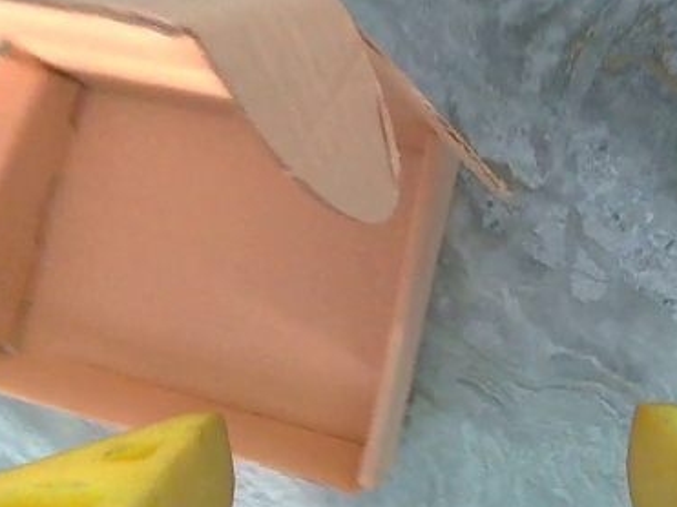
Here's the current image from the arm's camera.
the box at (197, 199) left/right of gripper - Left.
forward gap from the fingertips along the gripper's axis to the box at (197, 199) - 0.156 metres.
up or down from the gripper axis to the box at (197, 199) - Down.
